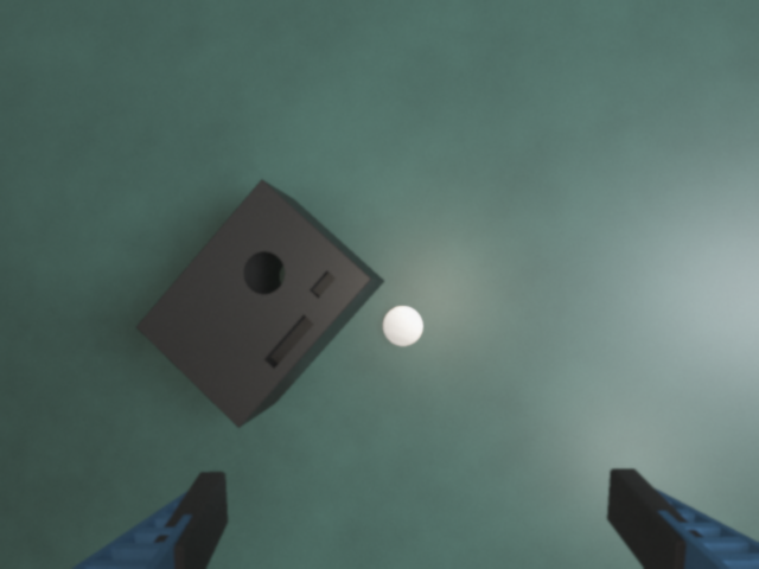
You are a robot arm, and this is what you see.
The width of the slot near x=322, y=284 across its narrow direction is 5 millimetres.
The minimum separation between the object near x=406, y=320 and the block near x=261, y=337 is 12 millimetres.
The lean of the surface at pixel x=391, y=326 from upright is 90 degrees.
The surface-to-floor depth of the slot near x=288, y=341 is 9 millimetres.
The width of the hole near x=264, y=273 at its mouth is 18 millimetres.
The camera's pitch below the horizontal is 83 degrees.
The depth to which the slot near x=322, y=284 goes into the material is 7 millimetres.
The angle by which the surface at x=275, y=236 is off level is 0 degrees.
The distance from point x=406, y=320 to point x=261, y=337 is 73 millimetres.
